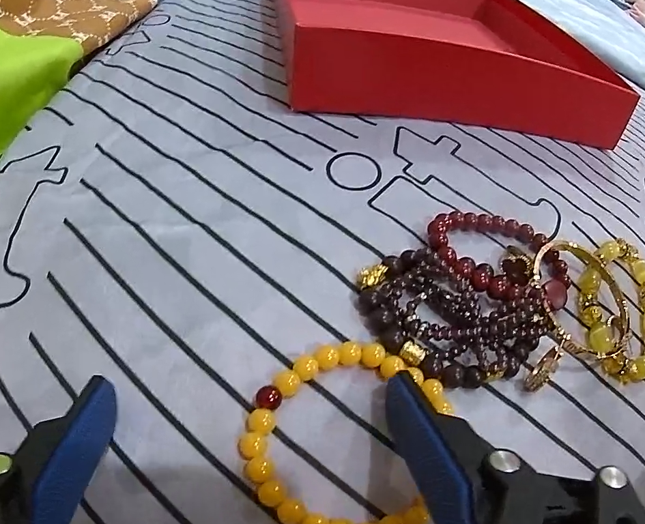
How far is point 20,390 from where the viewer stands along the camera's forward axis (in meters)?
0.102

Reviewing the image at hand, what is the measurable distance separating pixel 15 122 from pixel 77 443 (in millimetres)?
208

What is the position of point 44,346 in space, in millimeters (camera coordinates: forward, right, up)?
(113, -89, -28)

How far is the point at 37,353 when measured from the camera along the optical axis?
111mm

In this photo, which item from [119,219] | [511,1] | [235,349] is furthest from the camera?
[511,1]

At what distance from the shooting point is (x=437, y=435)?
88 mm

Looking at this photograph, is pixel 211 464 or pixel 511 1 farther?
pixel 511 1

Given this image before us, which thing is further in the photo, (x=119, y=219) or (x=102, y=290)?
(x=119, y=219)

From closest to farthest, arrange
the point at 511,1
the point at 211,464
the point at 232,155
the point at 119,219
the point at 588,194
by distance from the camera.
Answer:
the point at 211,464
the point at 119,219
the point at 232,155
the point at 588,194
the point at 511,1

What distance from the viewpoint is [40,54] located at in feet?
0.630

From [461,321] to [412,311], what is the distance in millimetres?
19

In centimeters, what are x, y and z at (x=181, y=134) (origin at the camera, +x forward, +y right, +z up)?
(18.8, -6.6, 6.2)

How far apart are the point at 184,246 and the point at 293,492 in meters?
0.093

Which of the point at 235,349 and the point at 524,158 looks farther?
the point at 524,158

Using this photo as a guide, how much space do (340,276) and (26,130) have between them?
185 millimetres

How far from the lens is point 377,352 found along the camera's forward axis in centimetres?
12.9

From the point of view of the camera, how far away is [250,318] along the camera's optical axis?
0.134 m

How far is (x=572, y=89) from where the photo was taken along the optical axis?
20.6 cm

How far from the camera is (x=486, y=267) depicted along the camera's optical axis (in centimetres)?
15.5

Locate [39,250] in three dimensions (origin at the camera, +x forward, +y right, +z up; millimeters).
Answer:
(134, -107, 5)

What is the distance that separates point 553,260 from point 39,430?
195 mm

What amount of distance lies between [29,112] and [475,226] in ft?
0.825

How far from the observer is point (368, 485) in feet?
0.350
